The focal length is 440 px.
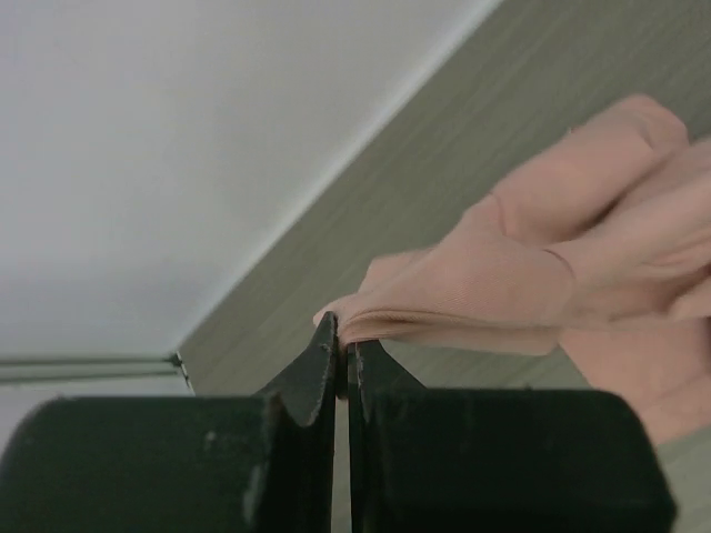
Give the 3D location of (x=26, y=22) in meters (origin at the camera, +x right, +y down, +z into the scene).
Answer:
(-0.230, -0.171, 0.301)

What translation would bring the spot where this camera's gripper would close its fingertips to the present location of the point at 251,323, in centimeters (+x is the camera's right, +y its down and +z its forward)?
(-14.1, 5.7, 45.0)

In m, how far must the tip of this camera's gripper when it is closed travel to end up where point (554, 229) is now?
0.20

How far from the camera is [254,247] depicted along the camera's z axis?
1.988ft

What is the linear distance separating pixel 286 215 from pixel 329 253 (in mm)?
90

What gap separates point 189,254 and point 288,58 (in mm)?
273

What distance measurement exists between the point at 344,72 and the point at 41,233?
34.9 cm

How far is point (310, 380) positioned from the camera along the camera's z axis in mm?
89

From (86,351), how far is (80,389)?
0.165 feet

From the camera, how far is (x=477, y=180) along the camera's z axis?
0.45 meters

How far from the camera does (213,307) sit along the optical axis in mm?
648

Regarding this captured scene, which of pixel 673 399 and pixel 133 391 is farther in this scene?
pixel 133 391

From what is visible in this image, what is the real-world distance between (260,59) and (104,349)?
1.499 ft

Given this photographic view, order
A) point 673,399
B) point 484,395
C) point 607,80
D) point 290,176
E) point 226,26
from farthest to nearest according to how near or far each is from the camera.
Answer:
point 290,176, point 607,80, point 226,26, point 673,399, point 484,395

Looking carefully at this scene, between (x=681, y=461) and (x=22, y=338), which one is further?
(x=22, y=338)

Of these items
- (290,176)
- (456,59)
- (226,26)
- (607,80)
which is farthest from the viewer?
(290,176)

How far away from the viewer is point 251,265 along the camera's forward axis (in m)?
0.62

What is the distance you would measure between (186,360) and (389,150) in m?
0.44

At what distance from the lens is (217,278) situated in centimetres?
62.1

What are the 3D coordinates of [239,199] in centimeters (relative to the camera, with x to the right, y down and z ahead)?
(-14.1, -8.4, 52.7)

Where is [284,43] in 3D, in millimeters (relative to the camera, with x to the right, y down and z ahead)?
(-67, -212, 407)

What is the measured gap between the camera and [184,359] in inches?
26.19

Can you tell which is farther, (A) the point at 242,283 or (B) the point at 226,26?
(A) the point at 242,283

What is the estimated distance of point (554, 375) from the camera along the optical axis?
1.263ft

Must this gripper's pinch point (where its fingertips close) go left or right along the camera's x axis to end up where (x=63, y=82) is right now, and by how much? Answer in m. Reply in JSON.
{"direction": "left", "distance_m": 0.227}

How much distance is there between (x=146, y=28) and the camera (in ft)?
1.11

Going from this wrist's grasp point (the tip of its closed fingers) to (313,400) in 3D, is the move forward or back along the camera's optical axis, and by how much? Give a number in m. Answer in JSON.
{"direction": "back", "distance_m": 0.072}
